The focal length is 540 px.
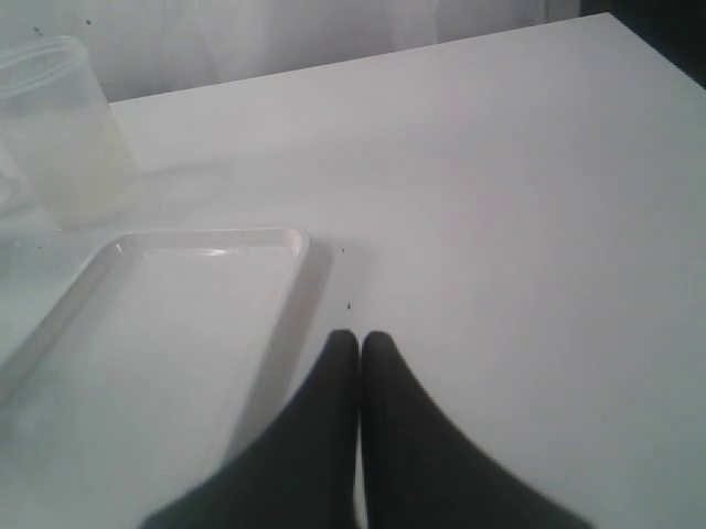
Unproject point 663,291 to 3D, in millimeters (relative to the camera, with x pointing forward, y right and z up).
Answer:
(305, 173, -28)

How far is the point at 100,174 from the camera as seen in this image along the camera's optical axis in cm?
46.2

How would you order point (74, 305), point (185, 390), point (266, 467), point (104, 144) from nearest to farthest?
1. point (266, 467)
2. point (185, 390)
3. point (74, 305)
4. point (104, 144)

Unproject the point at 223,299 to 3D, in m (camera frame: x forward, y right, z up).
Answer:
(0.366, -0.086, -0.039)

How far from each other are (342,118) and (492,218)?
23.8 cm

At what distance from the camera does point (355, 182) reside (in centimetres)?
45.8

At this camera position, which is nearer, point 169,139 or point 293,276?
point 293,276

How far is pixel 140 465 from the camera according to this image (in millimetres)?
275

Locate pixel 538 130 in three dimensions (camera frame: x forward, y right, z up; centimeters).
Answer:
(47.2, 16.2, 9.6)

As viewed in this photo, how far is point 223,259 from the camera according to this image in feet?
1.319

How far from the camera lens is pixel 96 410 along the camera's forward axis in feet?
1.014

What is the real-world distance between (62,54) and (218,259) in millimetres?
214

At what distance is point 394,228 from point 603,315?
152 millimetres

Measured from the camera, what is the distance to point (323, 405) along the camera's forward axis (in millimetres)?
85

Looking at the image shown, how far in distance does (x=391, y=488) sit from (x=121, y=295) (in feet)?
1.197

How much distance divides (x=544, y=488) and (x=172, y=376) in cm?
20.7

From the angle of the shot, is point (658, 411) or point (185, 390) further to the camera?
point (185, 390)

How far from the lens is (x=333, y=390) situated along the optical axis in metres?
0.089

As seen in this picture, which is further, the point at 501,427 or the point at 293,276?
the point at 293,276

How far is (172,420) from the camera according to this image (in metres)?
0.294

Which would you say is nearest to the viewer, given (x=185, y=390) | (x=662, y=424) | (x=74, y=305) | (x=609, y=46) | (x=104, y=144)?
(x=662, y=424)

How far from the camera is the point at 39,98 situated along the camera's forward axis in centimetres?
40.5

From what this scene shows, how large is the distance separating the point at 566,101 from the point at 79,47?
421 millimetres
